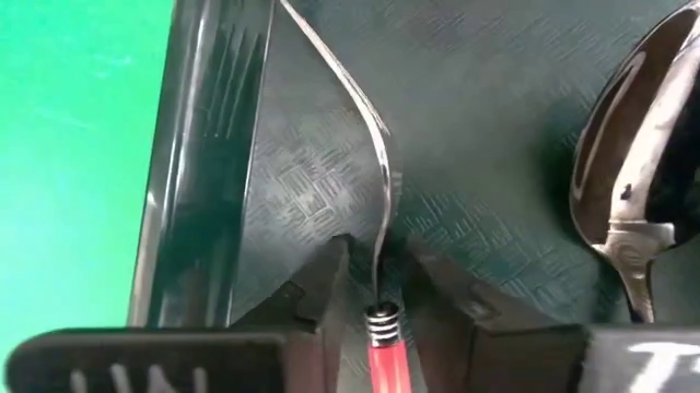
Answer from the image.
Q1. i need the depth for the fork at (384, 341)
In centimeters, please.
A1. Approximately 10.5 cm.

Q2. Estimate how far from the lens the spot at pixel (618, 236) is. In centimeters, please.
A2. Its depth is about 9.9 cm.

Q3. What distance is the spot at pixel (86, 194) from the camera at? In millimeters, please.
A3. I'd estimate 129 mm.

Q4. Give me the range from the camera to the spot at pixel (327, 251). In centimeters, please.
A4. Roughly 9.1 cm from the viewpoint.

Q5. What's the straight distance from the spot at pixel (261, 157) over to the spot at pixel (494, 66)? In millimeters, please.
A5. I get 80 mm.

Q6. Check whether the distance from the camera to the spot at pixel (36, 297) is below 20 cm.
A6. yes

